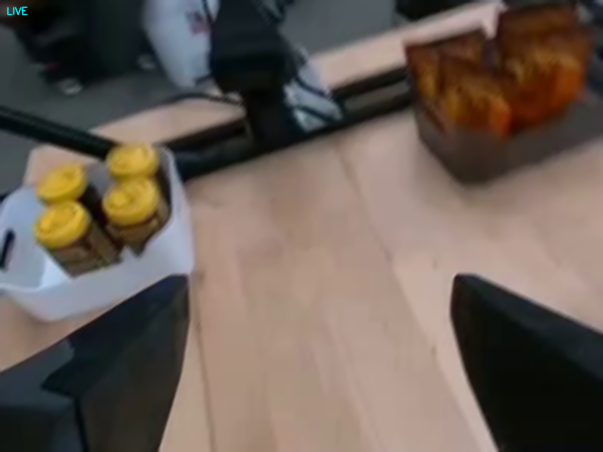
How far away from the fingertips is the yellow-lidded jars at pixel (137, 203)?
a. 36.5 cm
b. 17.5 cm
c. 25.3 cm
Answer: a.
